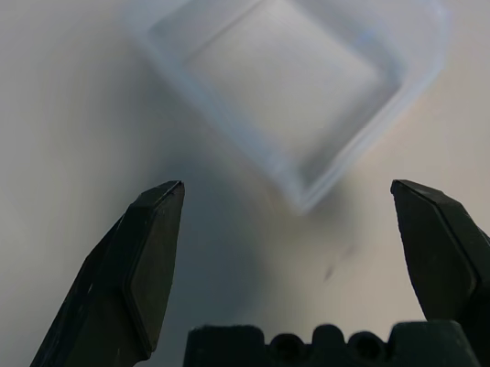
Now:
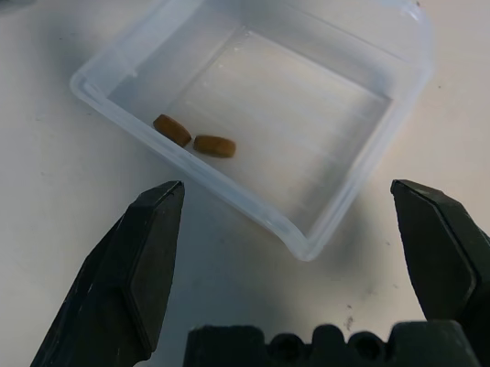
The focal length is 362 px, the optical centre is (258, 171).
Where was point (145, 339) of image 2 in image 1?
on the gripper
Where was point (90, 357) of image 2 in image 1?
on the gripper
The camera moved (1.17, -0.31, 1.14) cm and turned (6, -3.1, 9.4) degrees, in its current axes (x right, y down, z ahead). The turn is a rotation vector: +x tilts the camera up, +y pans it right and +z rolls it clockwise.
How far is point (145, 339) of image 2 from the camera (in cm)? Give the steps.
Match in image 1: it moves with the camera, so can't triangulate
Estimated depth: about 9.2 cm
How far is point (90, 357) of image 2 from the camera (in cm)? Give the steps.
Match in image 1: it moves with the camera, so can't triangulate
Estimated depth: about 7.3 cm
